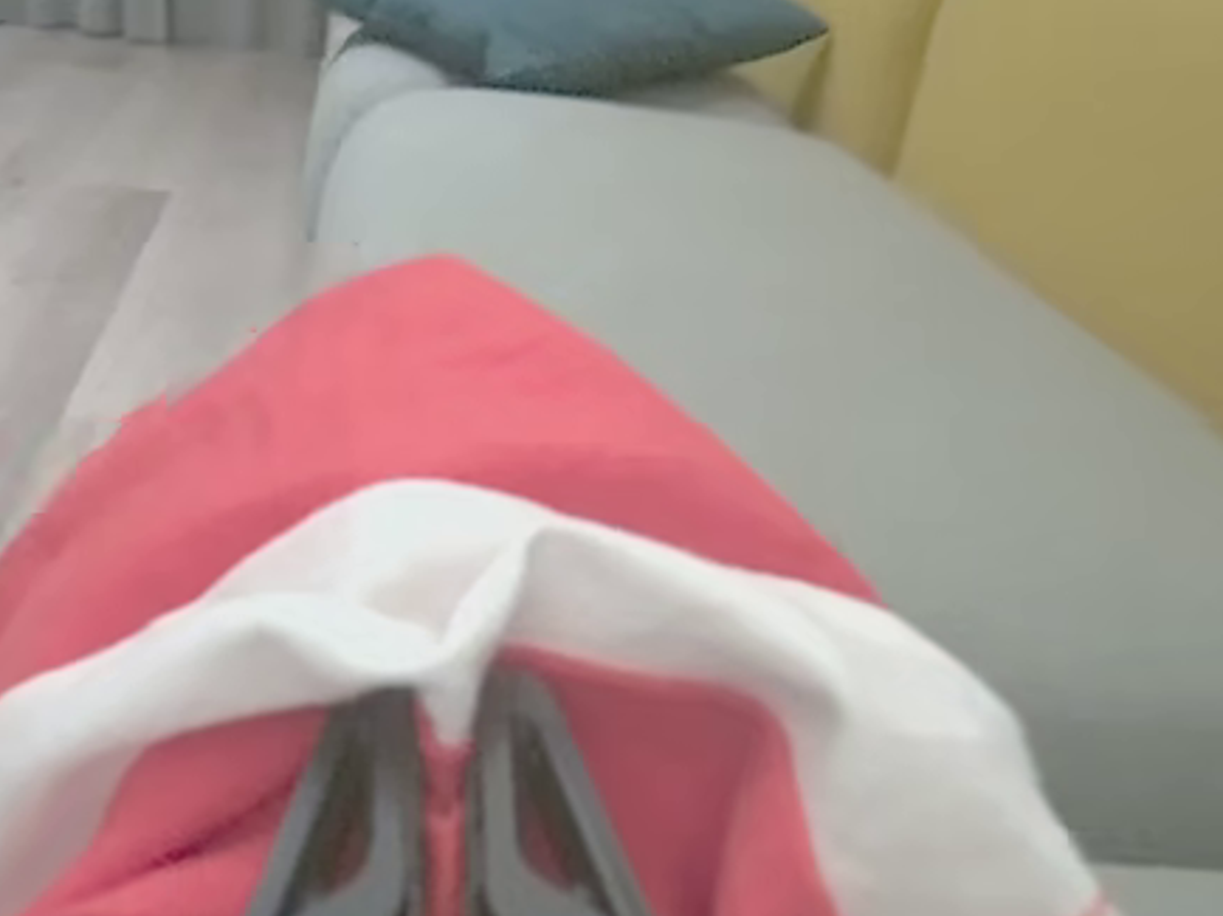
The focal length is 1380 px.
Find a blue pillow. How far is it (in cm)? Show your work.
Position in the image: (531, 4)
Edge pixels: (331, 8), (801, 8)
Size in pixels = 801 - 331 = 470 px
Physical size ~ 56.2 cm
Depth = focal length * physical size / size in pixels = 1380 * 56.2 / 470 = 165.0 cm
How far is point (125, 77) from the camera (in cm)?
299.7
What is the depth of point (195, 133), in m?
2.62
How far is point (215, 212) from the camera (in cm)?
217.4
